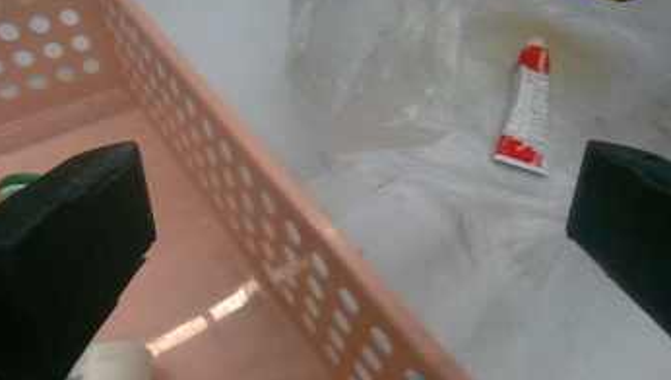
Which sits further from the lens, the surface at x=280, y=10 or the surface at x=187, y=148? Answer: surface at x=280, y=10
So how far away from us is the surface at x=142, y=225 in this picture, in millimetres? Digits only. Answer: 79
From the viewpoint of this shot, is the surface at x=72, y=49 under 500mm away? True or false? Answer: True.
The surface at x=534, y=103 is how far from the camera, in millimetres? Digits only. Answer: 284
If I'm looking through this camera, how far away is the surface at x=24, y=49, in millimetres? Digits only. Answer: 228
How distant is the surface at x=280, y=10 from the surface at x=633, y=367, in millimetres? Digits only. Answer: 334
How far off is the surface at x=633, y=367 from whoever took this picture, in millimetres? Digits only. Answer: 192
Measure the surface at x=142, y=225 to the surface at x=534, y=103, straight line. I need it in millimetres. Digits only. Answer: 275
